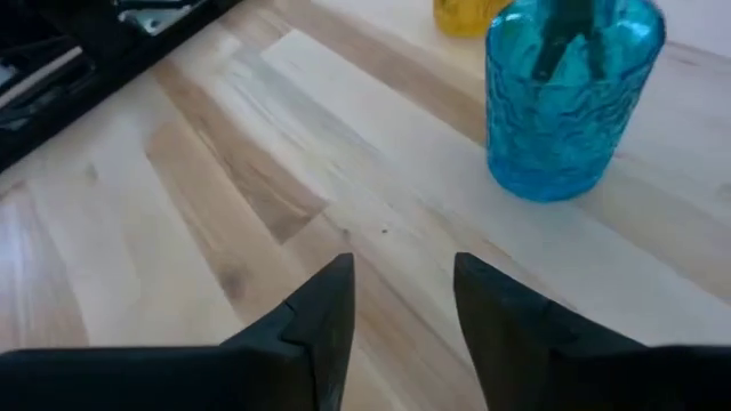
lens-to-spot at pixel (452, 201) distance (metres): 0.212
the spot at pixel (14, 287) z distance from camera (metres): 0.273
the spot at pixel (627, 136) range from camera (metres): 0.204
